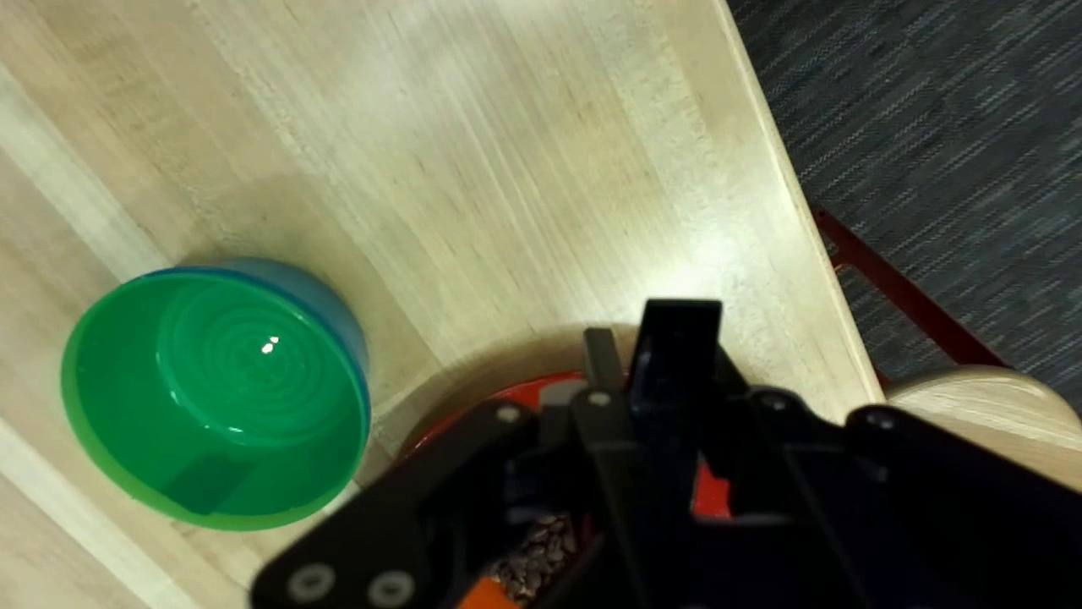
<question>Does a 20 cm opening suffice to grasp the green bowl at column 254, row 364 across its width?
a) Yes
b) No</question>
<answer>a</answer>
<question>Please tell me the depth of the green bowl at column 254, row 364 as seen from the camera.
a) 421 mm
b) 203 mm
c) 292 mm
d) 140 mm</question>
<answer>c</answer>
